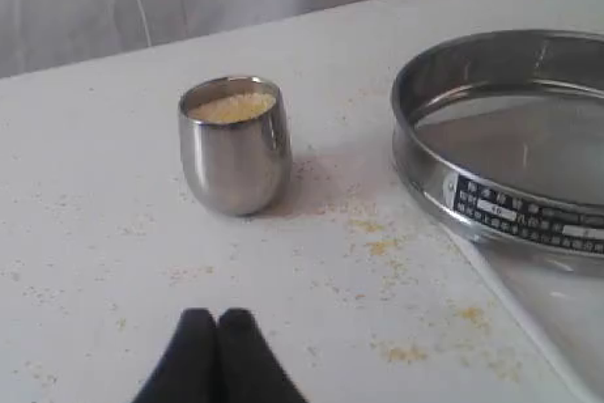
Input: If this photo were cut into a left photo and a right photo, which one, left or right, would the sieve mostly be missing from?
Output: left
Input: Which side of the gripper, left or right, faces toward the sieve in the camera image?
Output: right
